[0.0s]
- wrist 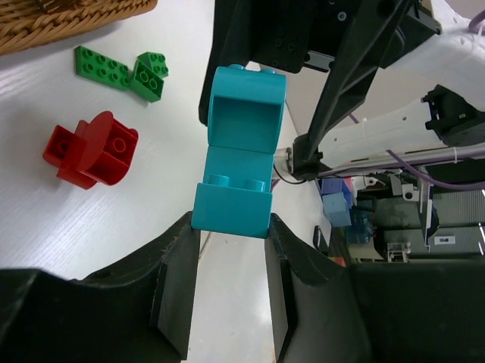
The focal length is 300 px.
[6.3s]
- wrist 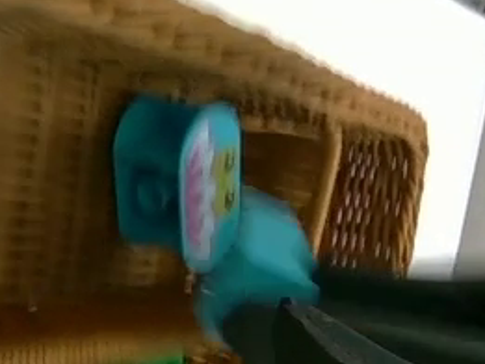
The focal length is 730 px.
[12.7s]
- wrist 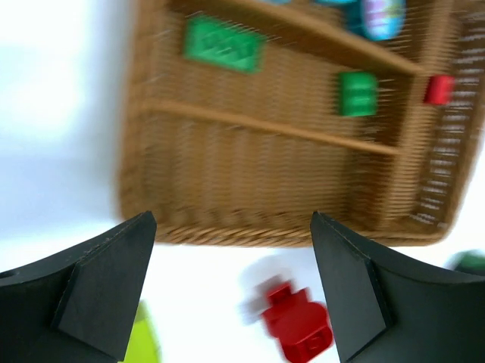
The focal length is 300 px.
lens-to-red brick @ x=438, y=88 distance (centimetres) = 33.3
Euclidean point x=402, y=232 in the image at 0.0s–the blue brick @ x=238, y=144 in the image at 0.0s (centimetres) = 609.7
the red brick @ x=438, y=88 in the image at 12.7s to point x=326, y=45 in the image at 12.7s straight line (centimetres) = 15.8
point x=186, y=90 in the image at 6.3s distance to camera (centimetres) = 27.3
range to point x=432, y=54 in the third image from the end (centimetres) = 29.7
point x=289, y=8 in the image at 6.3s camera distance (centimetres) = 37.5
